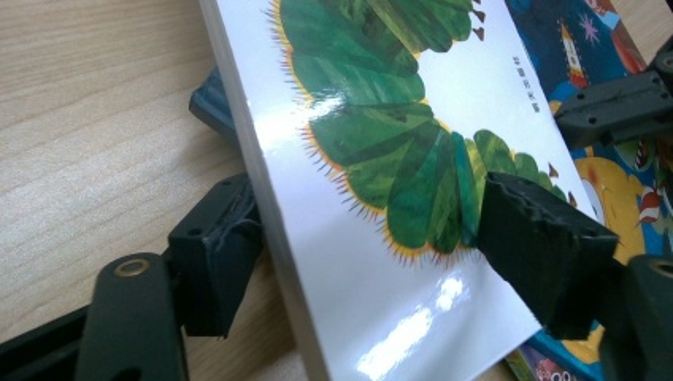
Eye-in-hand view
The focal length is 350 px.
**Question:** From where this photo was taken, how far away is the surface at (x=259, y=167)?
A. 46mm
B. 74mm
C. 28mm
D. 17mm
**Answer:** B

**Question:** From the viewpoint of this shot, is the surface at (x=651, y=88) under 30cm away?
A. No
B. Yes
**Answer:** B

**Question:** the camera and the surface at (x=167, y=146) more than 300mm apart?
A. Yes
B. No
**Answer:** B

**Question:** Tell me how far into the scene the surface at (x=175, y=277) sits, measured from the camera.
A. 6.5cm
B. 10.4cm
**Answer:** A

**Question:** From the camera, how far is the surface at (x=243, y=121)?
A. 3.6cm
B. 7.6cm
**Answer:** B

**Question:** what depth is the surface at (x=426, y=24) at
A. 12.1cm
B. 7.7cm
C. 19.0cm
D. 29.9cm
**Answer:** A

